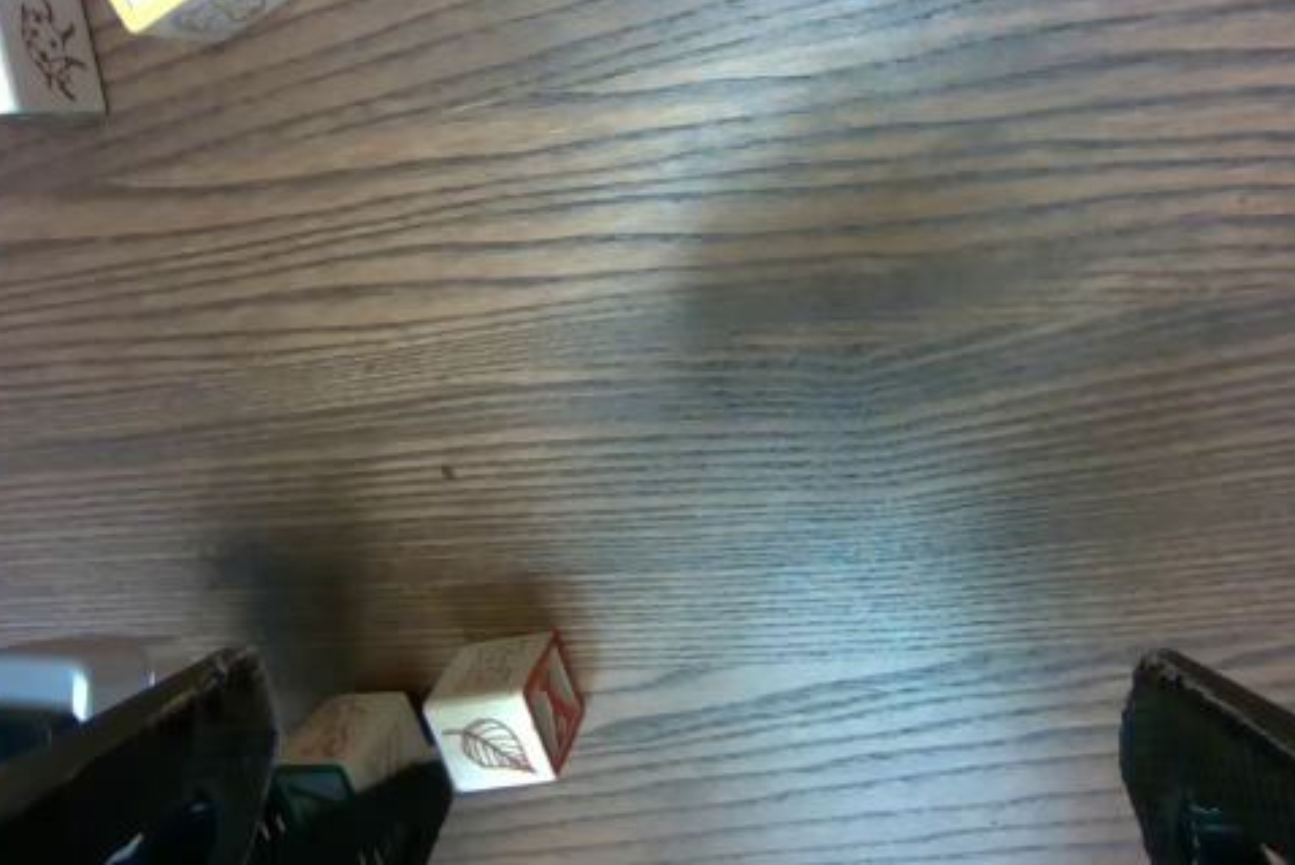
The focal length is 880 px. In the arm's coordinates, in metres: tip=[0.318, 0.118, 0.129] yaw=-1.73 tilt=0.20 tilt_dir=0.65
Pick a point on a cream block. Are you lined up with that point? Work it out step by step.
Cream block: at (505, 706)
Spot straight below the gripper: (773, 356)
Offset right in the image ≈ -0.066 m
Offset up in the image ≈ -0.092 m
Image right, in the arm's axes = (cos(yaw), sin(yaw)) = (cos(-1.73), sin(-1.73)) = (-0.159, -0.987)
Image up, in the arm's axes = (-sin(yaw), cos(yaw)) = (0.987, -0.159)
Move = offset right · image right + offset up · image up = -0.066 · (-0.159, -0.987) + (-0.092) · (0.987, -0.159) = (-0.080, 0.080) m
New position = tip + move = (0.318, 0.118) + (-0.080, 0.080) = (0.238, 0.198) m
Distance to move = √((-0.080)² + 0.080²) = 0.113 m
Lined up (within 0.02 m)? 0.113 ≥ 0.02, so no
